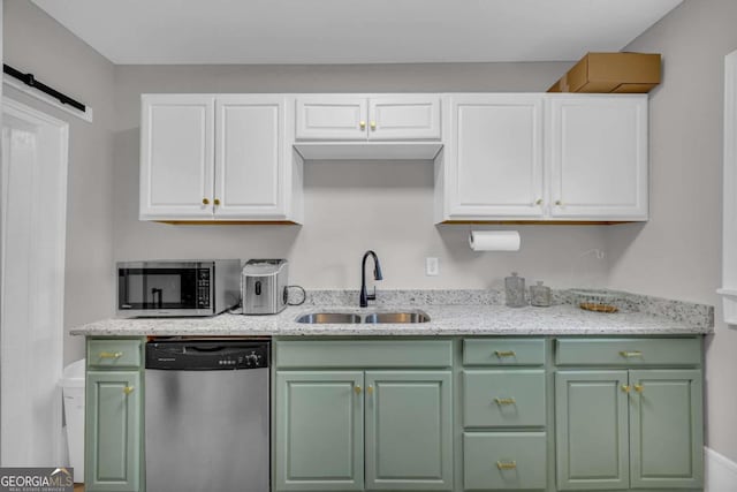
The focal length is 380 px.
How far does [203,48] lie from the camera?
7.79 ft

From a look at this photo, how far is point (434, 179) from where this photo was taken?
98.7 inches

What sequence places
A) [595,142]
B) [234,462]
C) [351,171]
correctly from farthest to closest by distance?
1. [351,171]
2. [595,142]
3. [234,462]

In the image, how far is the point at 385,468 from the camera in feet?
5.96

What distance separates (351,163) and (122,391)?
1.79 meters

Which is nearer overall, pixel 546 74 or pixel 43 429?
pixel 43 429

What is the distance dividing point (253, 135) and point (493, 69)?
63.5 inches

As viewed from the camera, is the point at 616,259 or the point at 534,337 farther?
the point at 616,259

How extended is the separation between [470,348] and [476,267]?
2.71 feet

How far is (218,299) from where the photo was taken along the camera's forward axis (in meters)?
2.08

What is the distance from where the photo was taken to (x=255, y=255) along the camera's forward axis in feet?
8.37

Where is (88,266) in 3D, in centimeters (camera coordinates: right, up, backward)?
(-171, -13, -233)

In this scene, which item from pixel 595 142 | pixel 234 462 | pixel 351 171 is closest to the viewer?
pixel 234 462

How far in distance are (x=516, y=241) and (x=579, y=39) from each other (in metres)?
1.26

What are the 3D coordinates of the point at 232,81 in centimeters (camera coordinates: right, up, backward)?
(-91, 110, -255)

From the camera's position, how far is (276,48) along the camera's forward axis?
2.37 m

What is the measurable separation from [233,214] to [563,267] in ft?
6.97

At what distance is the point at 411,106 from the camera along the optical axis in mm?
2170

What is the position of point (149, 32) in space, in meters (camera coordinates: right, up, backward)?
(-1.27, 1.23, -2.21)

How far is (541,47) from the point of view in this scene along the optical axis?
93.0 inches

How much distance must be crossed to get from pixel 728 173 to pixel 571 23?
1.12m

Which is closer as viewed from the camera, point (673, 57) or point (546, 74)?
point (673, 57)

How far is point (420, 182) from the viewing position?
2539mm
